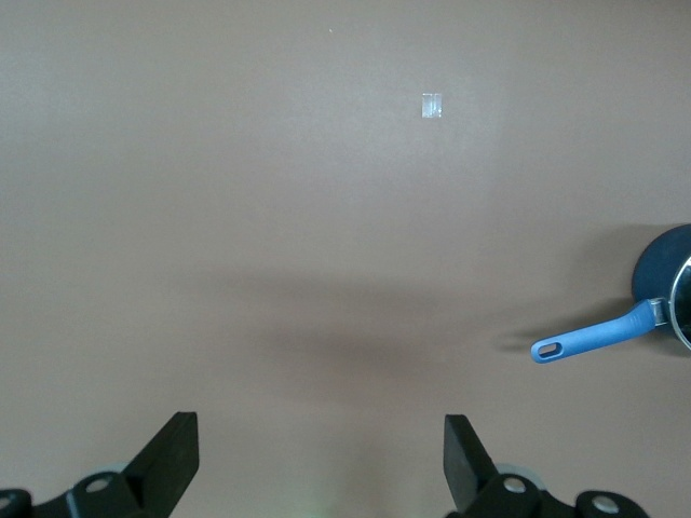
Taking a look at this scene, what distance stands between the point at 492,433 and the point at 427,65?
1.728 feet

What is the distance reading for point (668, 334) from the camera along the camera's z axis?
0.581 meters

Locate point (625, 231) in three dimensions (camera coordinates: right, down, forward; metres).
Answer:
(0.373, -0.043, 0.560)

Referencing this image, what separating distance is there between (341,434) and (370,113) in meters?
0.464

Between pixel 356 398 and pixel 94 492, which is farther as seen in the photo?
pixel 356 398

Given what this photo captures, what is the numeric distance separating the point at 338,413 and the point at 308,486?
0.440 feet

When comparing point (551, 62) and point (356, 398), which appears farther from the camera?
point (356, 398)

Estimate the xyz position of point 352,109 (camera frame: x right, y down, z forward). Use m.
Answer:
(0.005, -0.201, 0.545)

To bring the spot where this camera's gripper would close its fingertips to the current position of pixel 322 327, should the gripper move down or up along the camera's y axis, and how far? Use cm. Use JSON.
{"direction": "down", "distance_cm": 2.9}

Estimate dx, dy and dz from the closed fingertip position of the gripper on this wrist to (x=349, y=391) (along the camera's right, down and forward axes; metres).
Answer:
(0.011, 0.126, 0.453)

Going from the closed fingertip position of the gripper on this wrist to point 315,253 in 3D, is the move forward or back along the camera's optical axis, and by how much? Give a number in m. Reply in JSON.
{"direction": "forward", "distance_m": 0.418}

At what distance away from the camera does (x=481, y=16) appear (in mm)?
519

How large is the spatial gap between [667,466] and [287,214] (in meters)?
0.669

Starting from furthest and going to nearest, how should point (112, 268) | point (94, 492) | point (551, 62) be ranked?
1. point (112, 268)
2. point (551, 62)
3. point (94, 492)

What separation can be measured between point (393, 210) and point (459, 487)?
1.522ft

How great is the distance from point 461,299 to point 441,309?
0.031 meters

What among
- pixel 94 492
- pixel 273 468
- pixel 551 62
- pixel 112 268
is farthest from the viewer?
pixel 273 468

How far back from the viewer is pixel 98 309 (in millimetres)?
610

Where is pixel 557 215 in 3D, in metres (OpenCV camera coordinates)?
(0.281, -0.065, 0.560)

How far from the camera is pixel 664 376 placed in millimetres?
593

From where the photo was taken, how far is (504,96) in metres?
0.535

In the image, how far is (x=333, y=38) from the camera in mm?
530

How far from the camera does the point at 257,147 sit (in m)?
0.559

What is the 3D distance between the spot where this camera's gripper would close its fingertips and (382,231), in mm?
426

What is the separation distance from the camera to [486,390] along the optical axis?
1.996 feet

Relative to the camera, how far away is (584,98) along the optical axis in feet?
1.743
